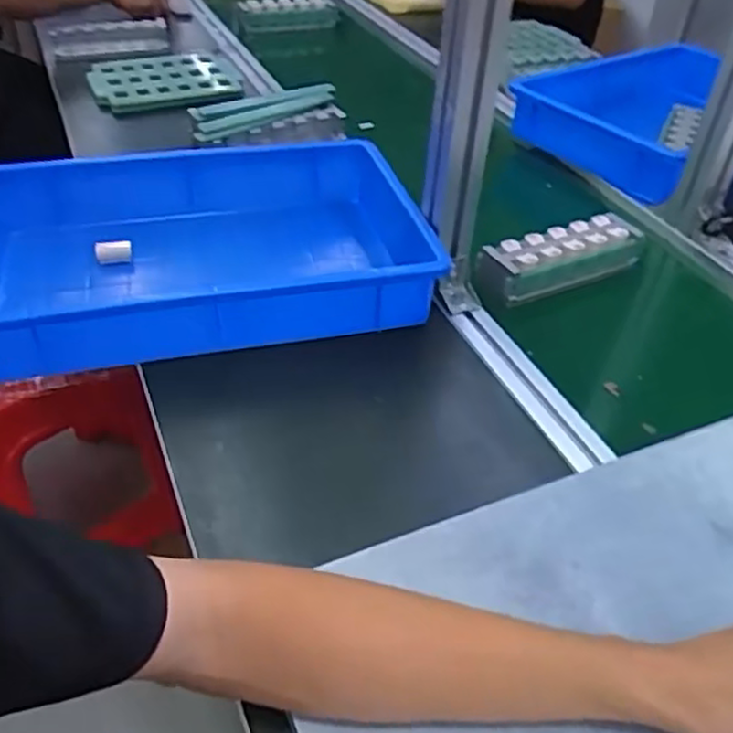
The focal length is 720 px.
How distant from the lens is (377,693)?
0.378 meters

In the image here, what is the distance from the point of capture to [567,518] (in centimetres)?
50.3

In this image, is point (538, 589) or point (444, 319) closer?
point (538, 589)

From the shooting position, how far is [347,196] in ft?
2.831

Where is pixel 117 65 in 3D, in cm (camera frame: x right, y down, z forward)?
(-41.8, -50.5, 121.2)

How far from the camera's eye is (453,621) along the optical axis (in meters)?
0.392

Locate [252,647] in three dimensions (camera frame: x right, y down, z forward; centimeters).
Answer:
(-5.9, 14.5, 37.3)

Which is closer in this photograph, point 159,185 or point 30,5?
point 159,185

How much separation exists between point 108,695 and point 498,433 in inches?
33.23

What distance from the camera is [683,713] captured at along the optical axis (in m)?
0.366

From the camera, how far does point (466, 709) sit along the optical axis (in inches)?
15.07

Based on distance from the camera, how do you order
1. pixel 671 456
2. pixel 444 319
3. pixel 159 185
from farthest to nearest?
pixel 159 185
pixel 444 319
pixel 671 456

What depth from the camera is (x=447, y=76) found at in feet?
2.074

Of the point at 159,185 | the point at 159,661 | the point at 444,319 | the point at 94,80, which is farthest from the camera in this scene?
the point at 94,80

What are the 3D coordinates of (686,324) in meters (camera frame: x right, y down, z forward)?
(0.430, -0.057, 0.971)

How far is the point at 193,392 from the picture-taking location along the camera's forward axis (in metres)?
0.646

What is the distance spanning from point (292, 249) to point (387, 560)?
0.494m

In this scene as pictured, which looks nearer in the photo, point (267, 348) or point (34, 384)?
point (267, 348)

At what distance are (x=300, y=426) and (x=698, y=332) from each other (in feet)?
1.985

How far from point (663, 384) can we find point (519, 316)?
33.5 cm

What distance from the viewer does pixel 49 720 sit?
3.513 feet

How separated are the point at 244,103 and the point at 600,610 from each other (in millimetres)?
823

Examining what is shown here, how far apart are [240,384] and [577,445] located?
0.995 ft
